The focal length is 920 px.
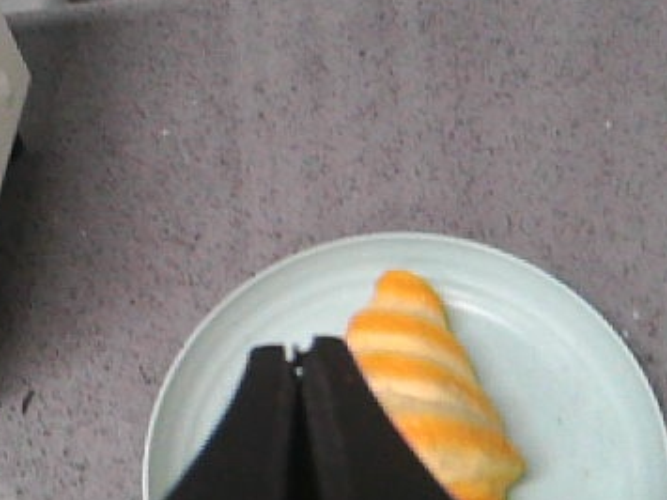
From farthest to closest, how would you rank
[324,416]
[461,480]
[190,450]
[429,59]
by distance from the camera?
1. [429,59]
2. [190,450]
3. [461,480]
4. [324,416]

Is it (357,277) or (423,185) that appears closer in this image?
(357,277)

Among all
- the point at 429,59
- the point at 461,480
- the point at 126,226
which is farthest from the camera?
the point at 429,59

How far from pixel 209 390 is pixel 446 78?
22.7cm

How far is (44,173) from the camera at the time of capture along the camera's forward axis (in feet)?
1.636

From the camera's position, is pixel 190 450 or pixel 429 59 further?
pixel 429 59

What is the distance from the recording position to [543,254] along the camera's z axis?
44.2cm

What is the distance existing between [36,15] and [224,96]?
0.155 metres

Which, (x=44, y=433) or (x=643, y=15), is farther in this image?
(x=643, y=15)

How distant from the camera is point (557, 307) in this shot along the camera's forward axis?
1.313ft

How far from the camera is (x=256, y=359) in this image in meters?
0.108

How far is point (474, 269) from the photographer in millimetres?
417

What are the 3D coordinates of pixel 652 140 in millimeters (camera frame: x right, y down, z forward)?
(163, -57, 478)

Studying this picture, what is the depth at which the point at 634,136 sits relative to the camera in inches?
18.95

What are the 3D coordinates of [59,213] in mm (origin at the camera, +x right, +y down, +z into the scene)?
(-144, -19, 481)

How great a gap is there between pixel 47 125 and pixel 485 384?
28.7 cm

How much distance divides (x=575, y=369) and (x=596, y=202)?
0.326 feet

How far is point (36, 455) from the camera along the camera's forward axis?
402 millimetres

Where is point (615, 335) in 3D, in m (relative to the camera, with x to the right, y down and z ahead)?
(0.113, 0.034, 0.383)

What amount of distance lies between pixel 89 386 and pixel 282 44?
0.780 feet

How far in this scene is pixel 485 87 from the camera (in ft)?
1.679

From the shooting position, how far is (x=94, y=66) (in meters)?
0.548

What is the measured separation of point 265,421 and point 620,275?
1.203 feet
